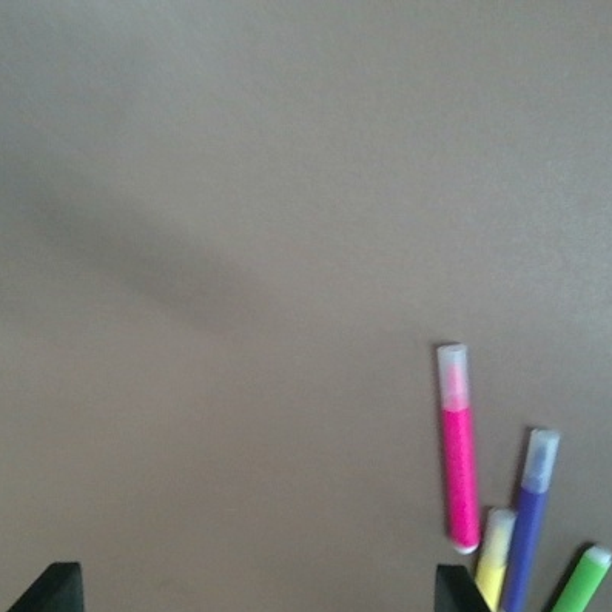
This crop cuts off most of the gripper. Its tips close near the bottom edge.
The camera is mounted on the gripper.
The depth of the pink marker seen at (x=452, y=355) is 32.8 cm.
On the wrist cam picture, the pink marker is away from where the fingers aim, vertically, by 5.9 cm up.
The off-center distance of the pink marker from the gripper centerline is 9.5 cm right.
